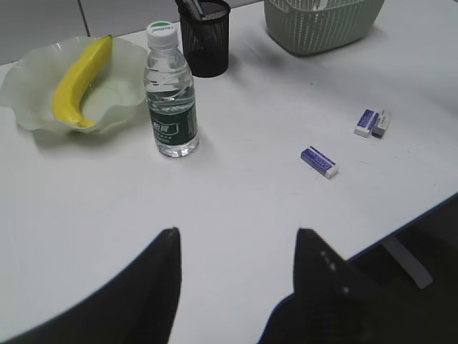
move to the bottle in tool frame: left: 7.1 cm, up: 1.5 cm and forward: 29.8 cm
sideways offset of the blue-and-white eraser @ x=310, y=155 from fingertips: right: 10.4 cm
the blue-and-white eraser @ x=310, y=155 depth from viewpoint: 46.7 cm
